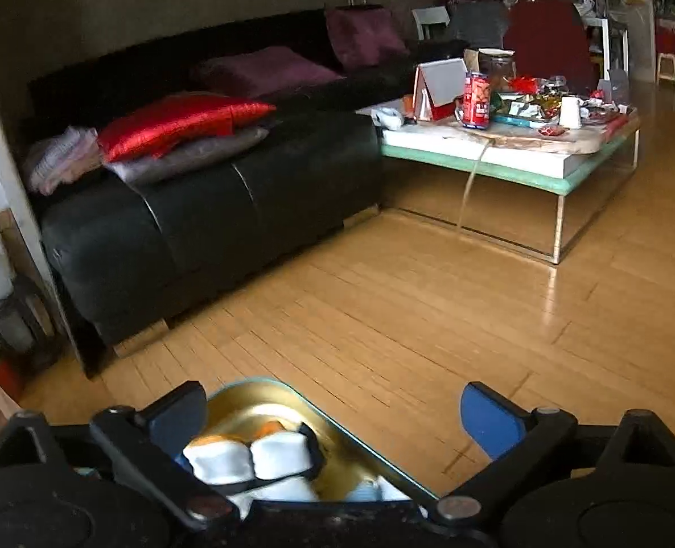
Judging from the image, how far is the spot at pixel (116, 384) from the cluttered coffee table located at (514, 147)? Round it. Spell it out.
one hundred eight centimetres
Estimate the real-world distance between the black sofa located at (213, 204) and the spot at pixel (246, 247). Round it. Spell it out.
sixteen centimetres
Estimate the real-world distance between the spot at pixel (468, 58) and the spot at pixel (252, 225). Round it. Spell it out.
ninety-six centimetres
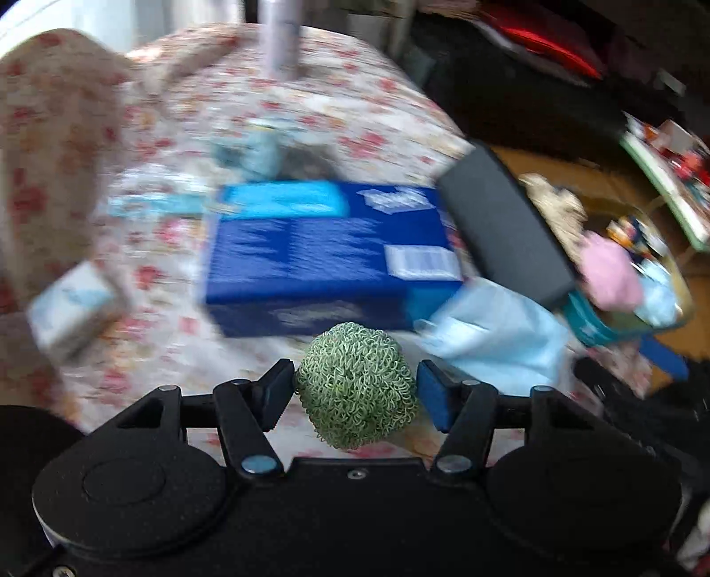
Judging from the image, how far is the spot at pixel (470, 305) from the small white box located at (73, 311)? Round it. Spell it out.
twenty-six centimetres
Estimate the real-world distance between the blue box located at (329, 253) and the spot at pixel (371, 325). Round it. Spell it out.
five centimetres
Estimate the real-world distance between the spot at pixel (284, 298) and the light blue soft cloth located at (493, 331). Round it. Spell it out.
eleven centimetres
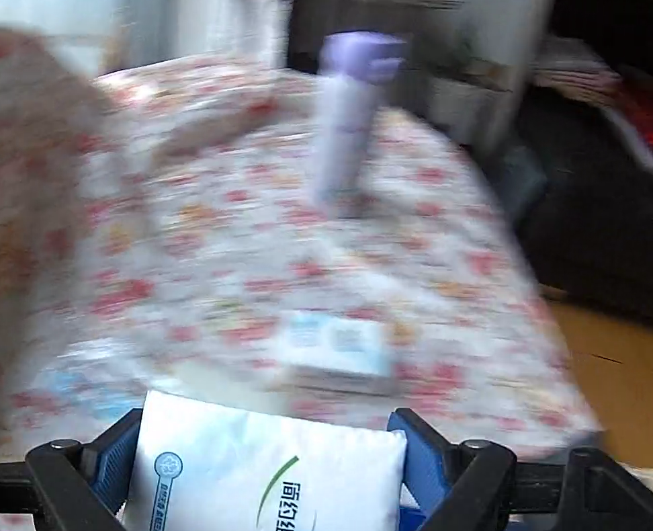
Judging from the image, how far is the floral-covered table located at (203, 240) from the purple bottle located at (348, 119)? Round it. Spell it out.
seventeen centimetres
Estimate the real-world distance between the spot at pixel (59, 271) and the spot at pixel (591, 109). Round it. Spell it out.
one hundred twenty-five centimetres
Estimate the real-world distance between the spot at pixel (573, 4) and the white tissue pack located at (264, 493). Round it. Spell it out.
two hundred twenty-seven centimetres
